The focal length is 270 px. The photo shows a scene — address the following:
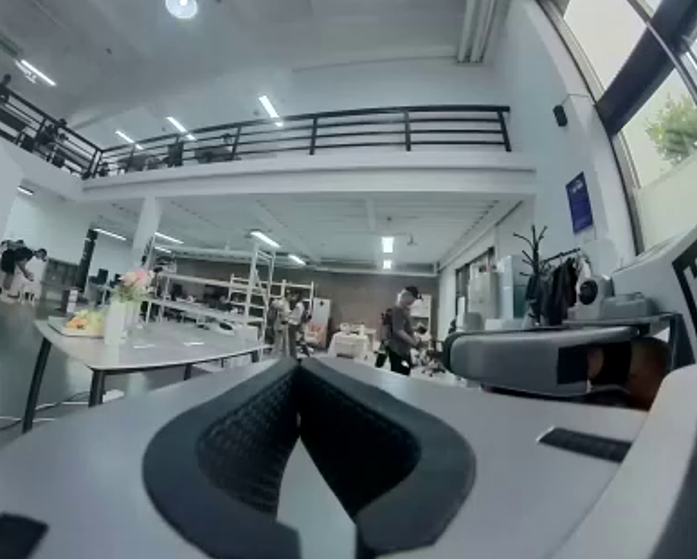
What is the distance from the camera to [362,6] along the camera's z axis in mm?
3132

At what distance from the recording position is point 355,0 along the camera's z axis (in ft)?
9.959

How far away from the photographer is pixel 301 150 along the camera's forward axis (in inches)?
134.87

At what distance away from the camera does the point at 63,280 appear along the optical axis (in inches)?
168.88

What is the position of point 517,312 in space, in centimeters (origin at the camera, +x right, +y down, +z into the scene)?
(172.3, 37.9, 269.5)

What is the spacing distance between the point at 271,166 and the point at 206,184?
3.437 feet

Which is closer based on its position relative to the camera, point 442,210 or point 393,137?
point 393,137

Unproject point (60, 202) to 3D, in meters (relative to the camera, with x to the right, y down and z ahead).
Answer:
(-6.431, -1.456, 3.862)

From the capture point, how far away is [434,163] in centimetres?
281.2

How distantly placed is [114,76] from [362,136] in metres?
6.351

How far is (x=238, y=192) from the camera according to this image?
3173 mm

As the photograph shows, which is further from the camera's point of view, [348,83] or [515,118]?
[348,83]

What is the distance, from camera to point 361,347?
4989 millimetres

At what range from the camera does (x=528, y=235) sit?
299.4cm

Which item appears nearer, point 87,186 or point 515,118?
point 515,118

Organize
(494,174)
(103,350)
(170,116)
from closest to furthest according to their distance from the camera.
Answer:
(103,350) → (494,174) → (170,116)

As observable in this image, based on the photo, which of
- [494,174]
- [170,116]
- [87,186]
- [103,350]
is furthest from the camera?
[170,116]

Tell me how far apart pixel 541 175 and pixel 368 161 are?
1907 mm

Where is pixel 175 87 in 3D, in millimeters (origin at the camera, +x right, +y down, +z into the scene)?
(-3455, -3893, 3942)

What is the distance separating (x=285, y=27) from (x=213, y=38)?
1.578 meters

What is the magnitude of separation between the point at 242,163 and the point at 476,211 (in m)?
3.560

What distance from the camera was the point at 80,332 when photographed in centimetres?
75.4

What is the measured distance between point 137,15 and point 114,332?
6.235 m
